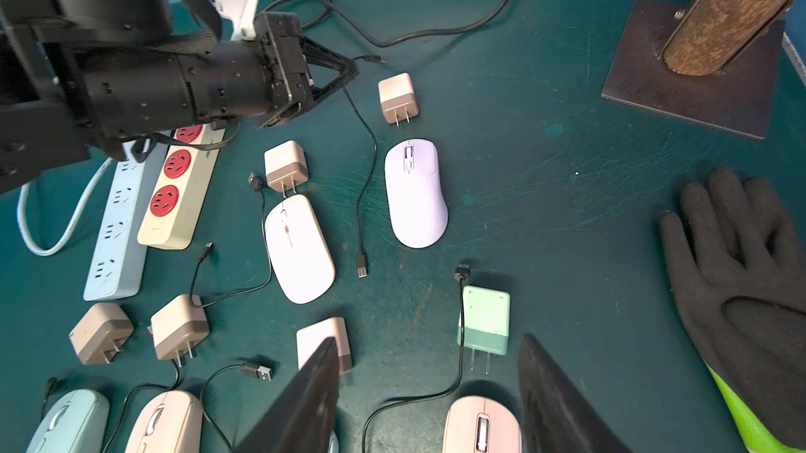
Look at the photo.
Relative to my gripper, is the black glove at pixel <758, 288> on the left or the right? right
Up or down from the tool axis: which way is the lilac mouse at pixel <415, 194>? down
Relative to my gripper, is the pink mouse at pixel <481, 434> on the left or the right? right
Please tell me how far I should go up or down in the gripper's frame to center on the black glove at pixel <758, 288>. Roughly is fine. down: 3 inches
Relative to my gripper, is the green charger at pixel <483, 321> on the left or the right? right
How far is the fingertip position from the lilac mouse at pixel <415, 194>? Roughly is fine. around 9 inches
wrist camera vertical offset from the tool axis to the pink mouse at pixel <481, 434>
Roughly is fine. down: 7 inches
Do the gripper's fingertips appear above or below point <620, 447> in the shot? above
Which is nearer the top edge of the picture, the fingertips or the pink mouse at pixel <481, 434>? the fingertips
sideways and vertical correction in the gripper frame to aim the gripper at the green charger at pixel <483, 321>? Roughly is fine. right: 2 inches, down: 5 inches
